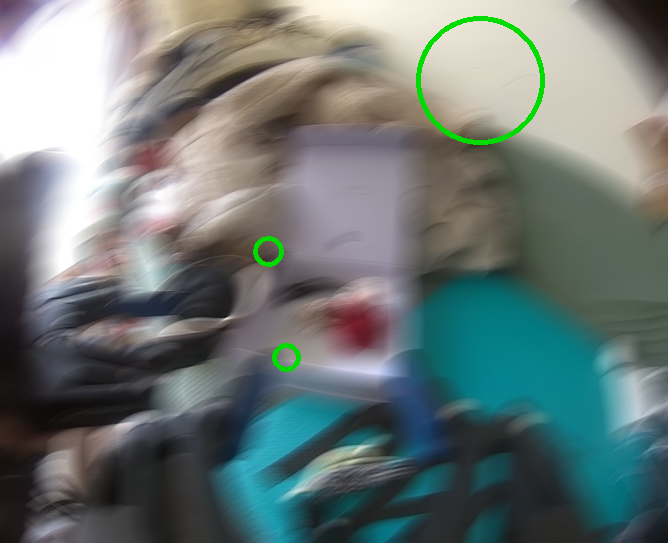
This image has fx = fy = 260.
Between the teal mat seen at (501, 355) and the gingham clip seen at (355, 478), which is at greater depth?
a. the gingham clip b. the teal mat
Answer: b
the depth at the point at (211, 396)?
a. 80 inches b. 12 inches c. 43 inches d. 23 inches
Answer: b
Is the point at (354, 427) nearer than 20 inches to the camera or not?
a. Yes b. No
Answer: a
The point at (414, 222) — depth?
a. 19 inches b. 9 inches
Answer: a
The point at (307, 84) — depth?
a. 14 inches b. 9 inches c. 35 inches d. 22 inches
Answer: a
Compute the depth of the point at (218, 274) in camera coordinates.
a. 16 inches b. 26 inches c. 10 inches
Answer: a
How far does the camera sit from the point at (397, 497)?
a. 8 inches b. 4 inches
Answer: a
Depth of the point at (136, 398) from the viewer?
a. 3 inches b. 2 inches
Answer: a
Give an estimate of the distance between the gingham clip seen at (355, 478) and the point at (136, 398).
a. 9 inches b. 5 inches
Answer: a
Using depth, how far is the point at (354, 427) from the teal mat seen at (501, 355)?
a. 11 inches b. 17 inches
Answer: a
